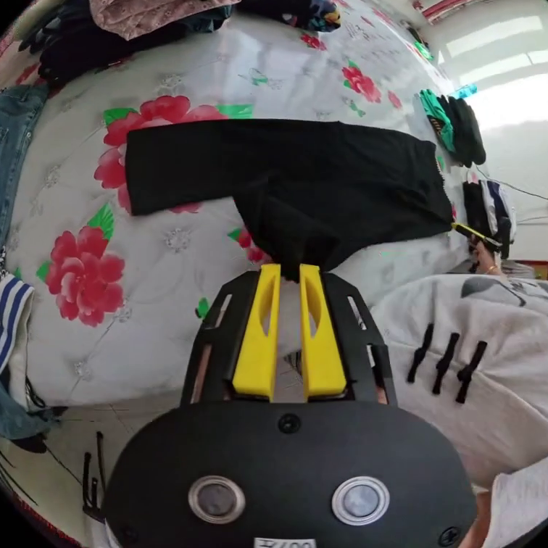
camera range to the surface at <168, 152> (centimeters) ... 22.3
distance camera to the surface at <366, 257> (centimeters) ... 36.0
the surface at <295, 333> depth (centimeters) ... 30.9
